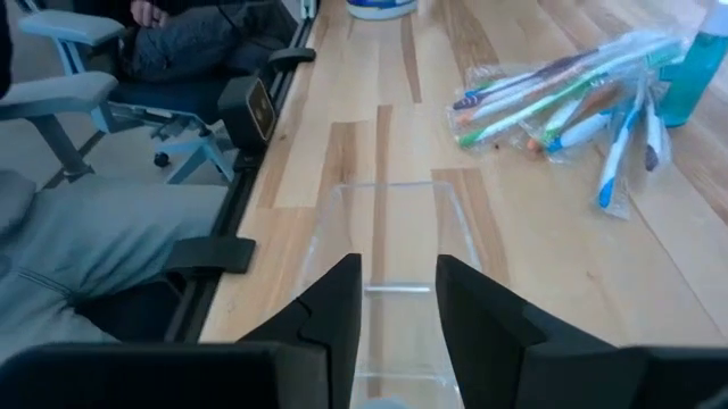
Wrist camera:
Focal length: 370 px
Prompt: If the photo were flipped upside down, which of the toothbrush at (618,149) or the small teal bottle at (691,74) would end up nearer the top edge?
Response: the toothbrush

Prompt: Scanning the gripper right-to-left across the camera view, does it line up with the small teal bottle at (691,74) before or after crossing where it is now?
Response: before

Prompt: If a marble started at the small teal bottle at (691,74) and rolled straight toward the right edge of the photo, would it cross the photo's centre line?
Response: no

